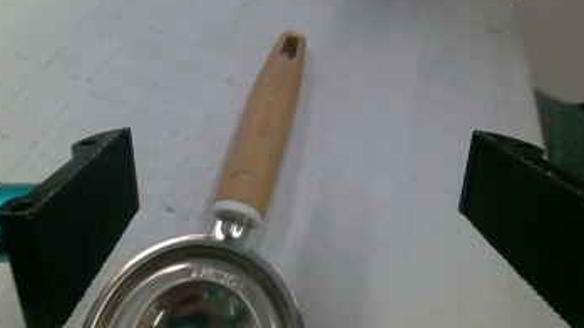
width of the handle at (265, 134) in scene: 1 inch
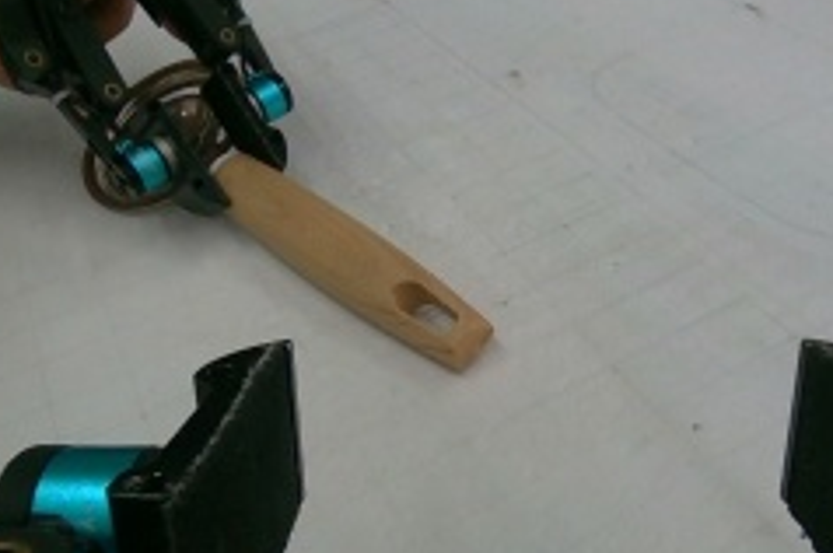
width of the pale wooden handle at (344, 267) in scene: 1 inch
